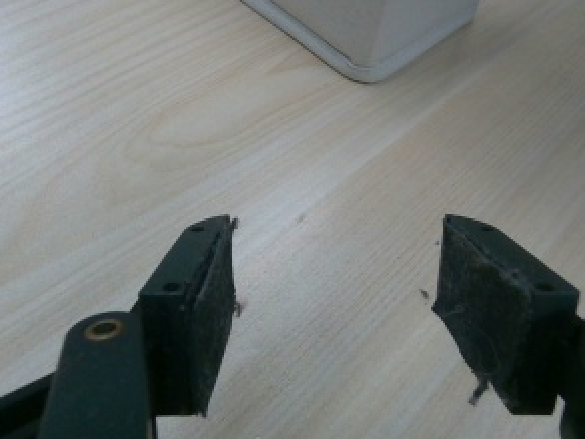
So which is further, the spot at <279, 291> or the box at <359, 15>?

The box at <359, 15>.

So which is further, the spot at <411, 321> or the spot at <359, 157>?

The spot at <359, 157>.

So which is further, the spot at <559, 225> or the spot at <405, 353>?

The spot at <559, 225>.

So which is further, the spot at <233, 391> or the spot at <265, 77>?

The spot at <265, 77>.

